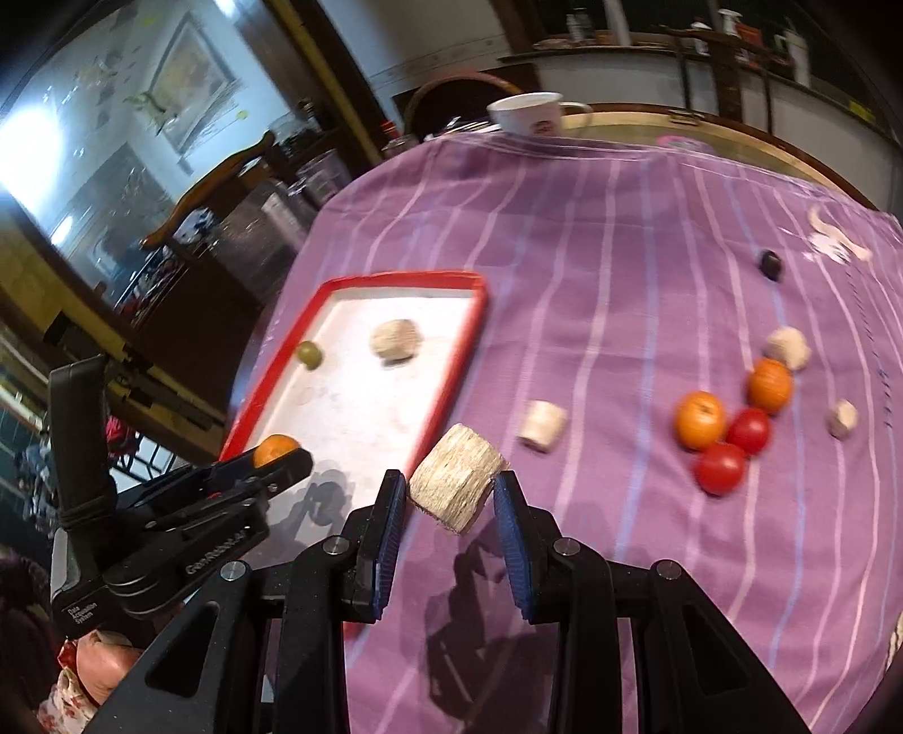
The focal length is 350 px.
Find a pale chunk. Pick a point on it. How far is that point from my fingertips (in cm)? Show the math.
Where the fingertips would meet: at (449, 485), depth ≈ 12.9 cm
Pale chunk: at (456, 486), depth ≈ 11.7 cm
Forward = object depth - fingertip depth = 11.7 - 12.9 = -1.2 cm
Right of the fingertips ≈ 0.2 cm
Down from the fingertips ≈ -0.3 cm
Straight-line distance = √(forward² + right² + down²) = √((-1.2)² + 0.2² + (-0.3)²) = 1.3 cm
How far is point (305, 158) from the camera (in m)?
1.097
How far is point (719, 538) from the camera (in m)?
0.137
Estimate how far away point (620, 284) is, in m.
0.250
